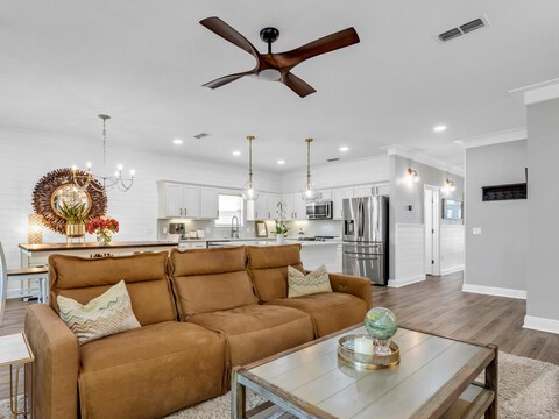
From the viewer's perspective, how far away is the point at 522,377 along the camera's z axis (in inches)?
102

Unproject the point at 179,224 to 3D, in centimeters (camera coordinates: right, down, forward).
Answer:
(-218, 34, 736)

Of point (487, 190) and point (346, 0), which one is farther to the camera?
point (487, 190)

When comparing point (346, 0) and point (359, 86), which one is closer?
point (346, 0)

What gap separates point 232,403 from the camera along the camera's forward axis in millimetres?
1549

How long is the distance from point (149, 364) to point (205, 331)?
463 millimetres

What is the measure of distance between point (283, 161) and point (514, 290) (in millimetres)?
5088

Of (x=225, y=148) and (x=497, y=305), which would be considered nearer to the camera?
(x=497, y=305)

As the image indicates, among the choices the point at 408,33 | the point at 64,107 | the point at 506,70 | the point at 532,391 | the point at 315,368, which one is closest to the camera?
the point at 315,368

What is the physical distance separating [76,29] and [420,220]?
7025 millimetres

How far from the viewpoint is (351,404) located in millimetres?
1360

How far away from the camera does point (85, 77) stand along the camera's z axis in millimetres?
3610

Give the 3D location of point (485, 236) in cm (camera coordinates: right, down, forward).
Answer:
(358, 50, 603)

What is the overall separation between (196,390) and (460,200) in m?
9.25

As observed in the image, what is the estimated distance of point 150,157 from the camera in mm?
6988

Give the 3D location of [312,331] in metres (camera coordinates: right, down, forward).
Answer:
(0.27, 1.02, 2.78)

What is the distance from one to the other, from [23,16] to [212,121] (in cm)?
265

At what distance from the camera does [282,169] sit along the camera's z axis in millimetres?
9128

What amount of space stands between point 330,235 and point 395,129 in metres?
3.39

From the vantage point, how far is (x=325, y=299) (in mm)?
3221

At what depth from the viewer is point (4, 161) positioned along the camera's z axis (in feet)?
17.5

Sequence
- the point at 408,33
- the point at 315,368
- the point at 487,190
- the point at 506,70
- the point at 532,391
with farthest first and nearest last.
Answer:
the point at 487,190 → the point at 506,70 → the point at 408,33 → the point at 532,391 → the point at 315,368

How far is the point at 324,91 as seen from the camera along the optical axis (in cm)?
405
